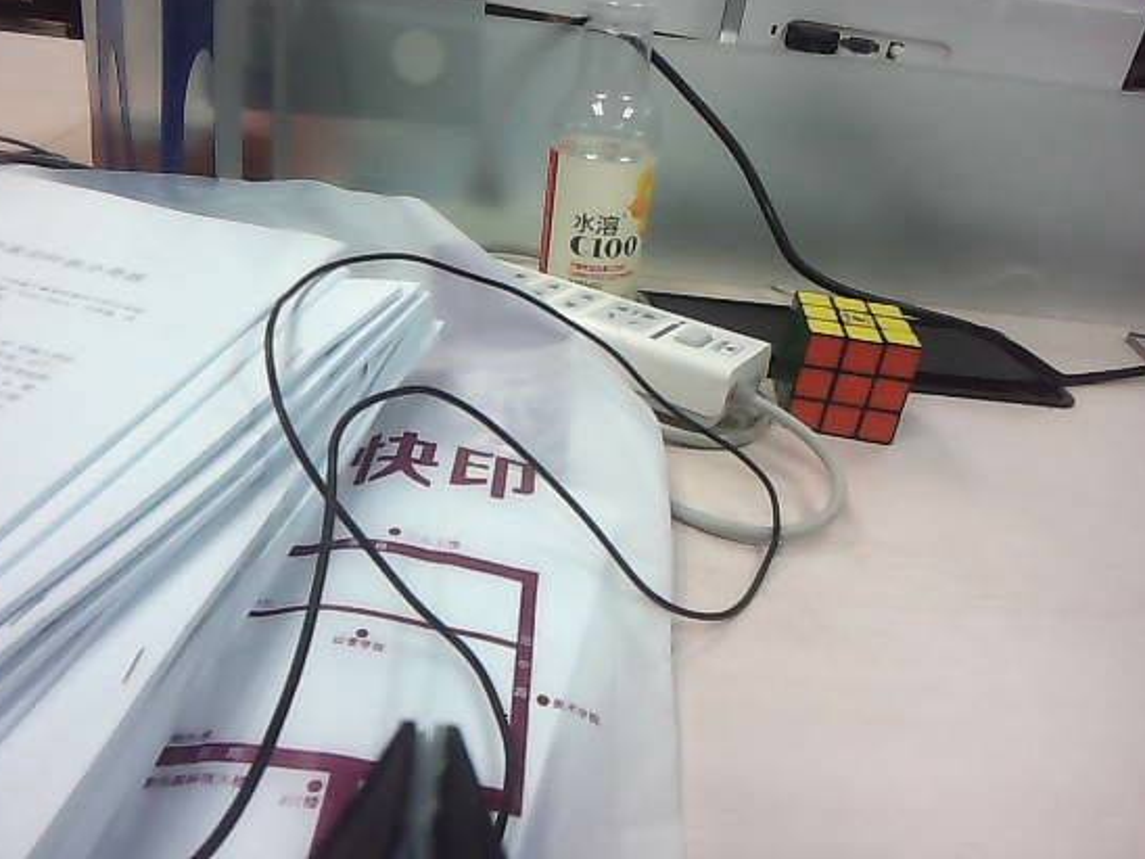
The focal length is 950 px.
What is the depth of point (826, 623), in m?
0.371
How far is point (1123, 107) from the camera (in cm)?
63.9
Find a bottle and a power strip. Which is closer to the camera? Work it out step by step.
Bottle: pixel (602, 147), depth ≈ 54.4 cm
Power strip: pixel (696, 362), depth ≈ 46.6 cm
Comparison: 46.6 < 54.4
Closer to the camera: power strip
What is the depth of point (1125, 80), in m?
0.754
